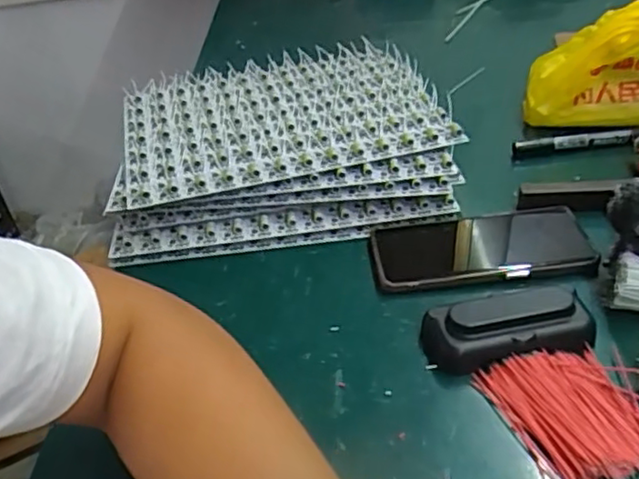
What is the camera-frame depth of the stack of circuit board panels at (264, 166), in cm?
64.2
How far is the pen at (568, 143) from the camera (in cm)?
61.7
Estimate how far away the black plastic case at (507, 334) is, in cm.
41.9
